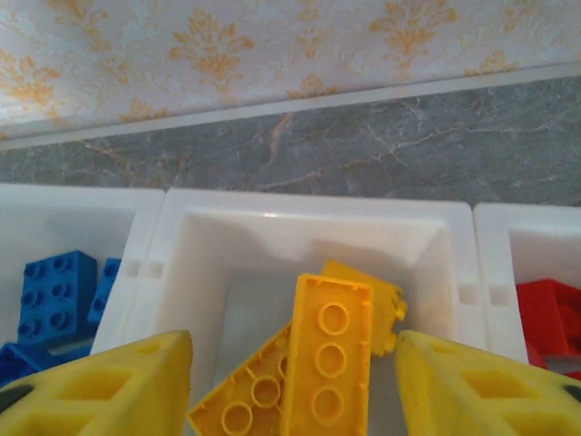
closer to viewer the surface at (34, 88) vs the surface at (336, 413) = The surface at (336, 413).
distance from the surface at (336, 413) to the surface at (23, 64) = 0.30 m.
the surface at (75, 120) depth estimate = 0.29 m.
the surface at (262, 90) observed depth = 0.28 m.
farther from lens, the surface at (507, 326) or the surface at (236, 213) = The surface at (236, 213).
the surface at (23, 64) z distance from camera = 0.25 m.
